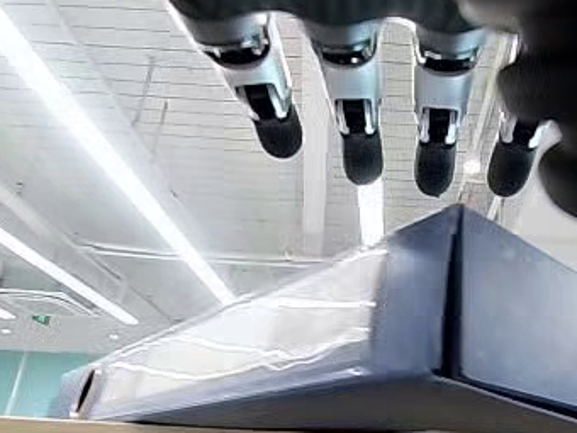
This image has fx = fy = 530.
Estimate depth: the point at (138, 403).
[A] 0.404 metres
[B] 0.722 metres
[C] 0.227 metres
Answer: C
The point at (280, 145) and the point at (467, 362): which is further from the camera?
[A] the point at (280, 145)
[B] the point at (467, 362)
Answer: A
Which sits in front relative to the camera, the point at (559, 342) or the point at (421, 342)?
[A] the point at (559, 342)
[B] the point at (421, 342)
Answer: B
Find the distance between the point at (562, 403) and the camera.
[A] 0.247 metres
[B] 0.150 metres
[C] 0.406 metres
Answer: B
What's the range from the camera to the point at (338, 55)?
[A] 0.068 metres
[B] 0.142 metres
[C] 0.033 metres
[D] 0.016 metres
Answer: B
